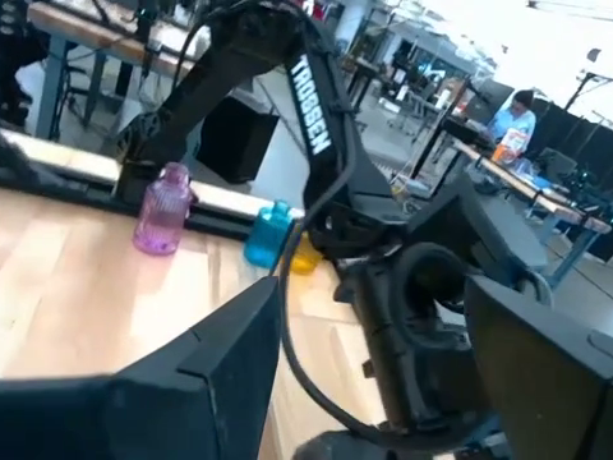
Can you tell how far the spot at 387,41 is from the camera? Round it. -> 5.05 m
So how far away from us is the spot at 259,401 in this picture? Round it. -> 0.08 m
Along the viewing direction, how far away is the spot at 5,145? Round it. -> 0.57 m
